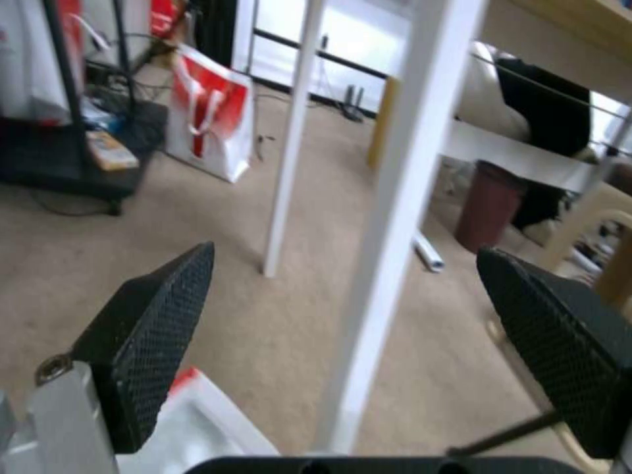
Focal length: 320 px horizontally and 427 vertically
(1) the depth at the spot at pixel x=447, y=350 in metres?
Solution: 0.86
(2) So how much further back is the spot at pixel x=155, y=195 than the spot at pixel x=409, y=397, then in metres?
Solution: 0.32
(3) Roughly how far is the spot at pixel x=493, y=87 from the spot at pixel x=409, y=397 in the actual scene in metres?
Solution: 1.38
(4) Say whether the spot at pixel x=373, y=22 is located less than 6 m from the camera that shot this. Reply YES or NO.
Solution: YES
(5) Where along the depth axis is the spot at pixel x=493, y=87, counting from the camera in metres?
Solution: 1.58
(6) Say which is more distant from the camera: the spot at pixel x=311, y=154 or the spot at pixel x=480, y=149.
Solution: spot at pixel x=311, y=154
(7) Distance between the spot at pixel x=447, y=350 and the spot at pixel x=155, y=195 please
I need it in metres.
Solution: 0.95
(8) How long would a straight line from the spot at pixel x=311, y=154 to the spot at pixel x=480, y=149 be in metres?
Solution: 0.85
